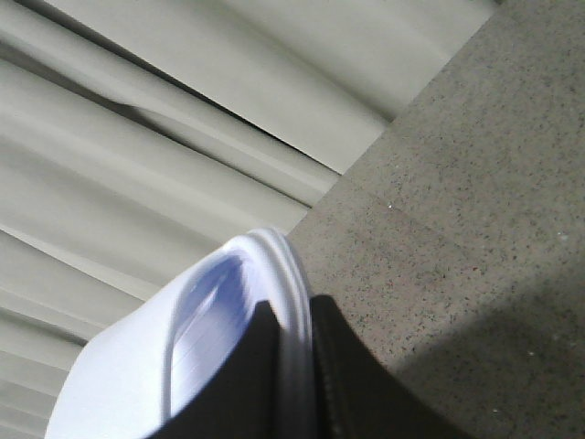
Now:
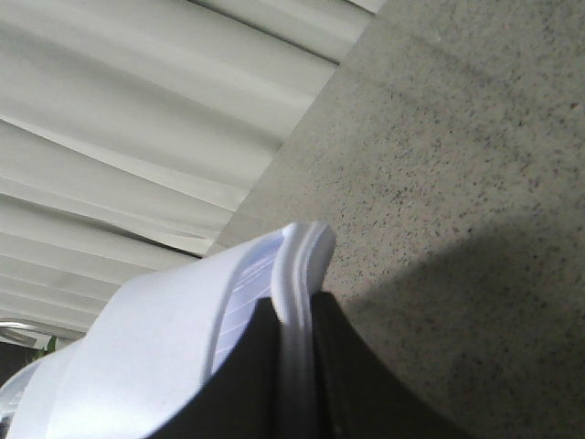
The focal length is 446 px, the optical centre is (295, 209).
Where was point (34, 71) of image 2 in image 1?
[44, 191]
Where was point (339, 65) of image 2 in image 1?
[310, 209]
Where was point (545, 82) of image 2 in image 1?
[458, 252]
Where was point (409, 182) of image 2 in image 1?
[369, 311]
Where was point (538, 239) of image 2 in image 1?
[457, 357]
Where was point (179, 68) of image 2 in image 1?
[176, 199]
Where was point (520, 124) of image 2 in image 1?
[444, 278]
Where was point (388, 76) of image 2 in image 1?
[351, 226]
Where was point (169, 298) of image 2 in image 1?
hidden
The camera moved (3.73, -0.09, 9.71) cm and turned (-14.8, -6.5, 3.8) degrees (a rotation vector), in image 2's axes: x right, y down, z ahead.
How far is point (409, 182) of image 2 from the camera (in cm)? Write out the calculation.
Match in image 1: (369, 311)
Lens distortion: small
Corrected for the turn = (369, 311) rotated by (14.8, 6.5, -3.8) degrees = (423, 188)
Disparity in x = 423 - 409 = 14 px
Pixels from centre = 423 - 295 = 128 px
Depth = (focal length · move right - pixels from centre · move ahead) / disparity = (446 · 3.73 - 128 · 9.71) / 14 = (1663.58 - 1242.88) / 14 = 420.7 / 14 = 30.1 cm
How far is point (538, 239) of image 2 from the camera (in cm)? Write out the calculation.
Match in image 1: (457, 357)
Lens distortion: small
Corrected for the turn = (457, 357) rotated by (14.8, 6.5, -3.8) degrees = (514, 228)
Disparity in x = 514 - 538 = -24 px
Pixels from centre = 514 - 295 = 219 px
Depth = (focal length · move right - pixels from centre · move ahead) / disparity = (446 · 3.73 - 219 · 9.71) / (-24) = (1663.58 - 2126.49) / (-24) = -462.91 / (-24) = 19.3 cm
